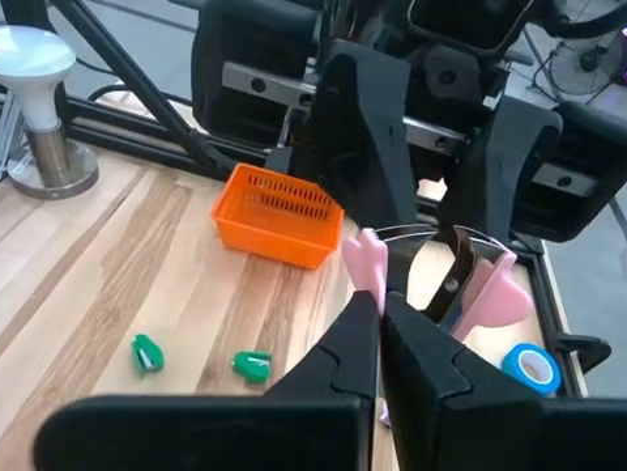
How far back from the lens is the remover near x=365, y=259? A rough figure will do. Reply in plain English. Approximately 0.11 meters.
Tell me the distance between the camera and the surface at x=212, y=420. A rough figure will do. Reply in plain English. 0.04 meters from the camera.
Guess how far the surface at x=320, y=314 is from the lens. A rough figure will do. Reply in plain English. It's 0.50 meters away.
